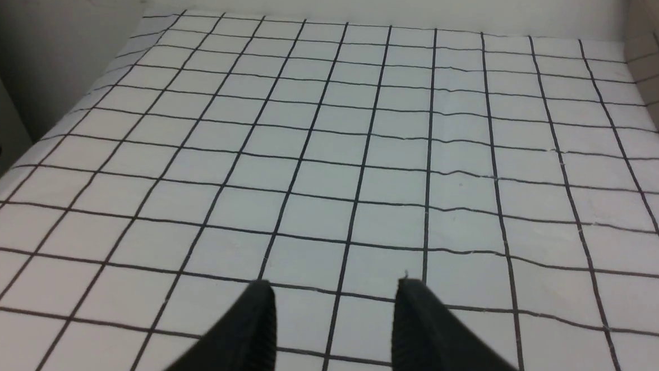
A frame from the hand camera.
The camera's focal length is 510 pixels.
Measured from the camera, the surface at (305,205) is 34.6cm away.
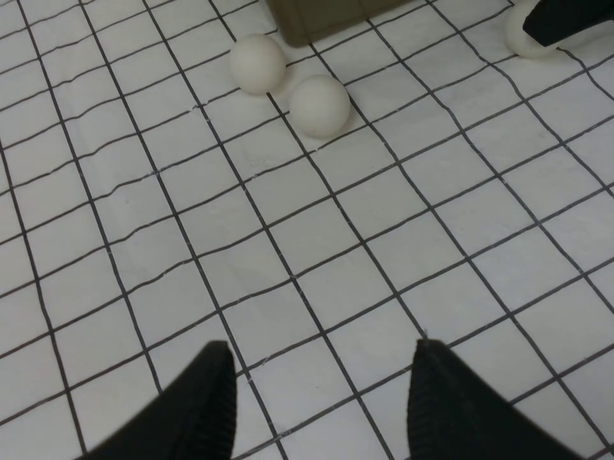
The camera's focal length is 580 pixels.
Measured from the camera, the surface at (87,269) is 36.7cm away.
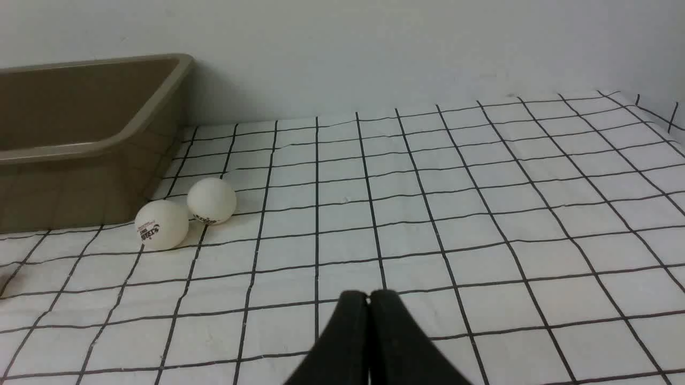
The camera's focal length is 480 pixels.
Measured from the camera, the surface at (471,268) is 34.5cm away.
